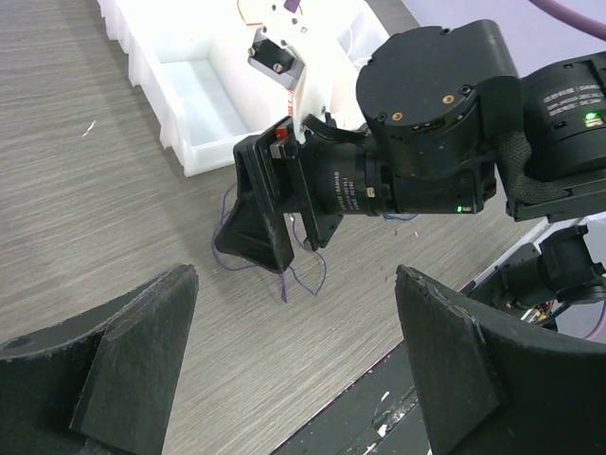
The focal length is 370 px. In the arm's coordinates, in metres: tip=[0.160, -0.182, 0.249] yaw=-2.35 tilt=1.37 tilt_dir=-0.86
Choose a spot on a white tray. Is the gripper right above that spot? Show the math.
White tray: pixel (186, 46)
Spot straight below the gripper: (201, 358)
Error right in the picture: about -0.068 m
Error up in the picture: about 0.355 m
Picture right, in the arm's axes = (cos(yaw), sin(yaw)) = (cos(-2.35), sin(-2.35)) = (-0.703, -0.711)
Picture up, in the arm's axes = (-sin(yaw), cos(yaw)) = (0.711, -0.703)
Move = error right * picture right + error up * picture up = -0.068 * (-0.703, -0.711) + 0.355 * (0.711, -0.703) = (0.300, -0.201) m
Target = tip + move = (0.160, -0.182) + (0.300, -0.201) = (0.460, -0.383) m
Length of the move = sqrt(0.300^2 + (-0.201)^2) = 0.361 m
Lined up (within 0.02 m)? 0.361 >= 0.02, so no
